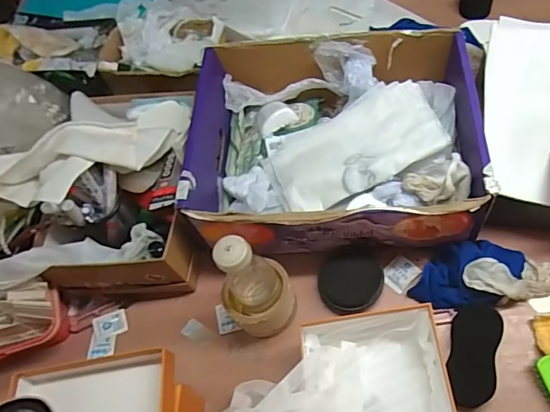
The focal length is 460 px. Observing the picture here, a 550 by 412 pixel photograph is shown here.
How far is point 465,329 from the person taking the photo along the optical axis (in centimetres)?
57.3

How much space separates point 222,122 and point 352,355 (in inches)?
16.38

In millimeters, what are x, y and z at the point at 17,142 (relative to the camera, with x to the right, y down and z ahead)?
(-366, -91, 752)

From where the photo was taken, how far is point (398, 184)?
636 millimetres

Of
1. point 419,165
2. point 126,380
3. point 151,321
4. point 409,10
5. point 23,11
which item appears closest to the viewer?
point 126,380

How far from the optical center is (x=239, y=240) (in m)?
0.530

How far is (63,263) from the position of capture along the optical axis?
651mm

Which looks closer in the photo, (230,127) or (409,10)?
(230,127)

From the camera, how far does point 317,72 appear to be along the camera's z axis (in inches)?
30.09

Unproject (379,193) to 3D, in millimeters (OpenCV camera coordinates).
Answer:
(151, -17, 637)

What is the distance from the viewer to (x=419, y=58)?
0.716 metres

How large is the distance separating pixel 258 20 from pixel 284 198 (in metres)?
0.433

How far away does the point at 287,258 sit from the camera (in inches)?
27.30

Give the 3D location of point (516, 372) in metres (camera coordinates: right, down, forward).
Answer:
(0.317, 0.220, 0.550)

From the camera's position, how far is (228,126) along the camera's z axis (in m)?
0.778

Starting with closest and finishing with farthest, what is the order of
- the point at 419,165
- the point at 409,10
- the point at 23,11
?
1. the point at 419,165
2. the point at 409,10
3. the point at 23,11

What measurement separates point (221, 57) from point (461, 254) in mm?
486

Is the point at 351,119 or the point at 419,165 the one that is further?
the point at 351,119

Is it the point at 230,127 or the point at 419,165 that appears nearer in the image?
the point at 419,165

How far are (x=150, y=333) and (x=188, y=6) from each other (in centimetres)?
58.1

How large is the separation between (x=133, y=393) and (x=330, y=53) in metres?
0.542

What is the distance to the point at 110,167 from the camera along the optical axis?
0.698 m

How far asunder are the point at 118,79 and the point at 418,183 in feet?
1.776
